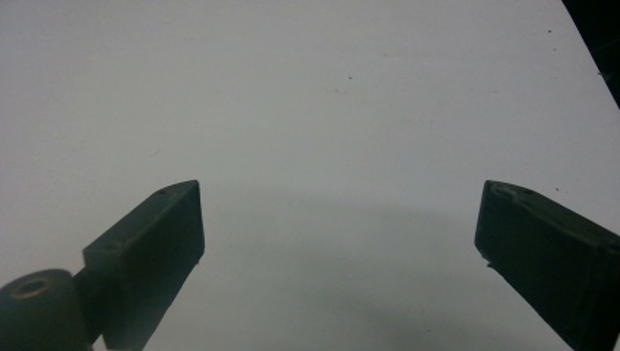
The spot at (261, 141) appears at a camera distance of nineteen centimetres.
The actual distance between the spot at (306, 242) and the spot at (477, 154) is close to ten centimetres.
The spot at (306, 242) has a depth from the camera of fifteen centimetres.
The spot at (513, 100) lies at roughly nineteen centimetres from the camera.
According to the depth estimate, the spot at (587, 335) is six centimetres from the camera.
